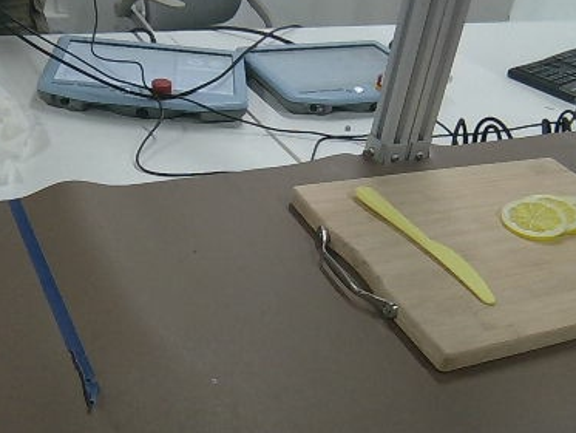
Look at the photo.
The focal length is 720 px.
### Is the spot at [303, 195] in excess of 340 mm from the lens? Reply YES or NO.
YES

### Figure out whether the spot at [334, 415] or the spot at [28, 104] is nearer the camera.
the spot at [334, 415]

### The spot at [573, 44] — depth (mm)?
1673 mm

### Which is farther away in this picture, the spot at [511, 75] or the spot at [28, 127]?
the spot at [511, 75]

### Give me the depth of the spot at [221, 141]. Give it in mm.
987 mm

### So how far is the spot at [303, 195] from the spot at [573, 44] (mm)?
1256 mm

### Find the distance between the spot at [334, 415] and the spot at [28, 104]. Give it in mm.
728 mm

